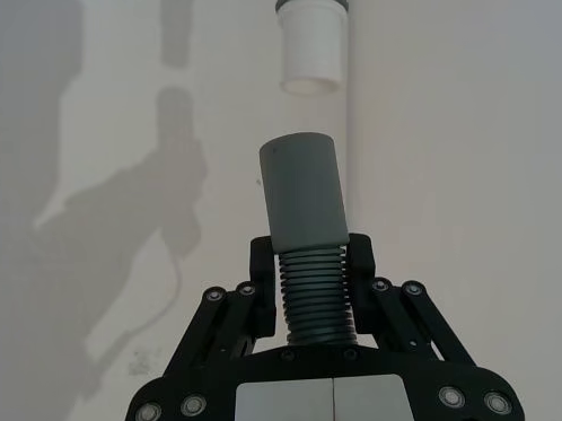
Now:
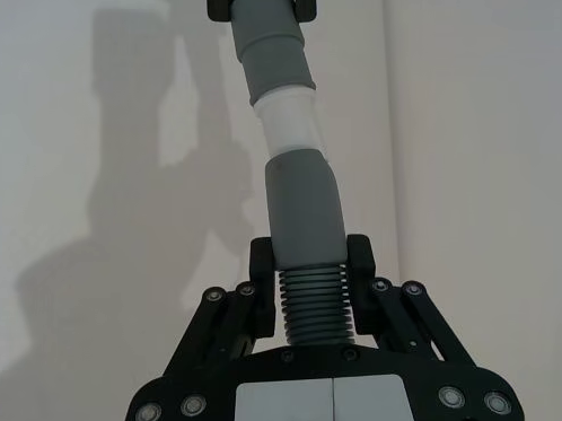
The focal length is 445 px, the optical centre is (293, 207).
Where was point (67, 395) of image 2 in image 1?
[33, 331]
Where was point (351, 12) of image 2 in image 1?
out of view
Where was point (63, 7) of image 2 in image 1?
out of view
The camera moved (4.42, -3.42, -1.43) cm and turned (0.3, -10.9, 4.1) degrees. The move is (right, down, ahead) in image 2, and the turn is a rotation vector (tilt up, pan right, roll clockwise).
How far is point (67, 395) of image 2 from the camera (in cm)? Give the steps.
In image 1: (33, 331)
Lens distortion: small
Corrected for the turn = (33, 331) rotated by (-0.3, 10.9, -4.1) degrees = (144, 337)
Disparity in x = 144 - 67 = 77 px
Pixels from centre = 144 - 293 = -149 px
Depth = (focal length * move right - pixels from centre * move ahead) / disparity = (445 * 4.42 - (-149) * (-1.43)) / 77 = (1966.9 - 213.07) / 77 = 1753.83 / 77 = 22.8 cm
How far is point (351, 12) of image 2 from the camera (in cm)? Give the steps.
In image 1: out of view, so can't triangulate
Estimated depth: about 46.6 cm
